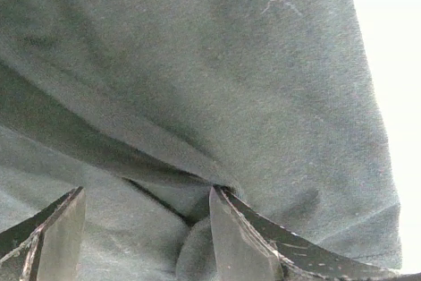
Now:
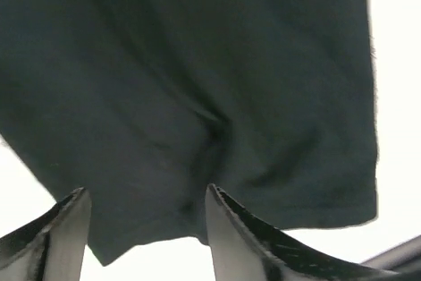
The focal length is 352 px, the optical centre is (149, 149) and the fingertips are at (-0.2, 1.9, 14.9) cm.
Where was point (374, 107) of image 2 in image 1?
[386, 160]
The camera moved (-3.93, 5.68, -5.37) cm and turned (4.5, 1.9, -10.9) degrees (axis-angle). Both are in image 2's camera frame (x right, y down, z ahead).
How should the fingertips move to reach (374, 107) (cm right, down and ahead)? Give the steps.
Match in image 1: (386, 160)
Lens distortion: small
Corrected for the turn = (386, 160) rotated by (-4.5, -1.9, 10.9) degrees = (363, 230)
Shift in y = 230 - 107 = 123 px
Pixels from centre = 230 - 149 = 81 px
Depth = (focal length * move down - pixels from centre * move ahead) / shift = (352 * 5.68 - 81 * (-5.37)) / 123 = (1999.36 - (-434.97)) / 123 = 2434.33 / 123 = 19.8 cm
Right of the camera = (x - centre x) * depth / focal length = (374 - 149) * 19.8 / 352 = 12.7 cm
Down from the camera = (y - centre y) * depth / focal length = (107 - 149) * 19.8 / 352 = -2.4 cm
Offset = (right, down, depth) - fingertips = (12.7, -2.4, 19.8) - (-0.2, 1.9, 14.9) = (12.9, -4.3, 4.9) cm
Between the fingers? no
